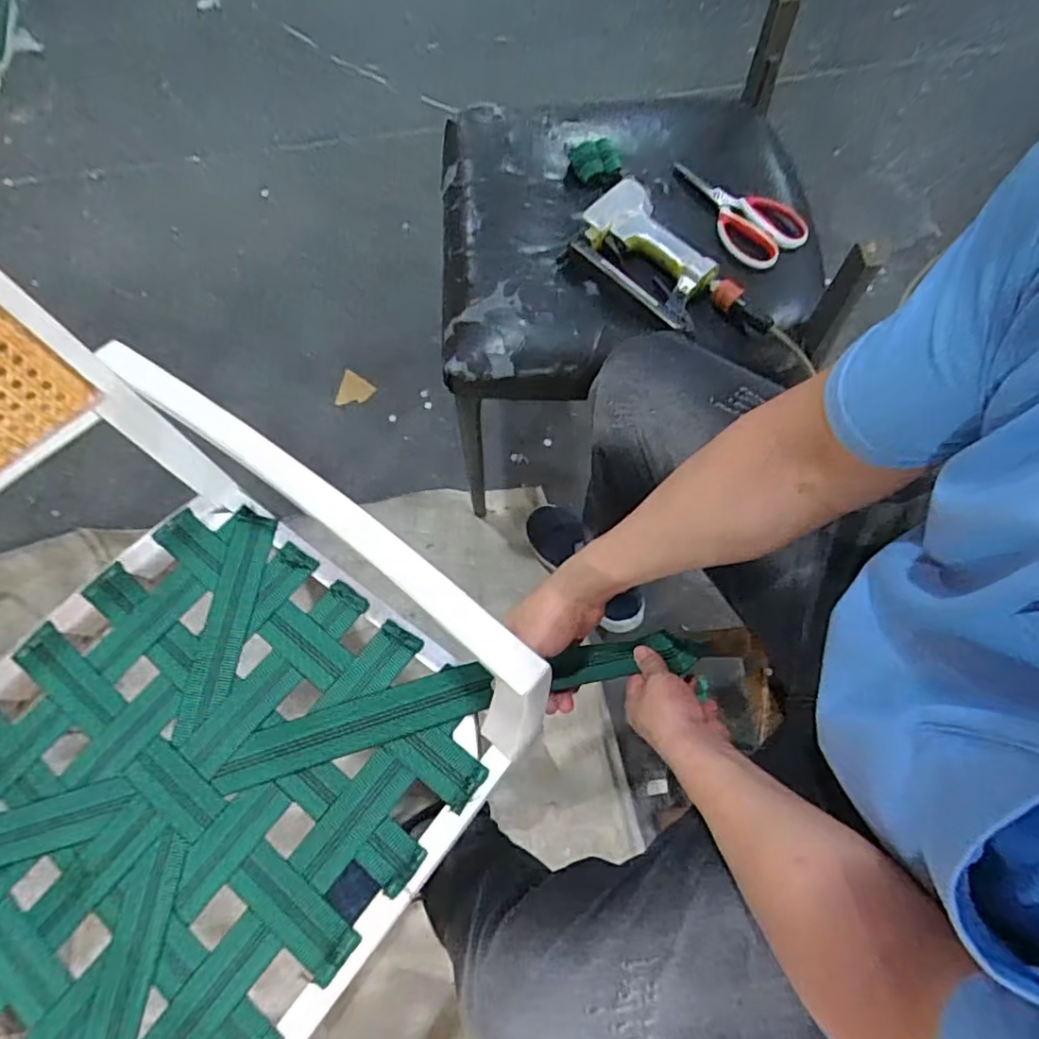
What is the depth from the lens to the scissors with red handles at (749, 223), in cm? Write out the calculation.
Edge pixels: (675, 175), (809, 226)
Real span across the view ≈ 17.4 cm
Span in the image = sqrt((809 - 675)^2 + (226 - 175)^2) = 143 px
Focal length ≈ 600 px
Depth = focal length * real span / span in the image = 600 * 17.4 / 143 = 73.0 cm
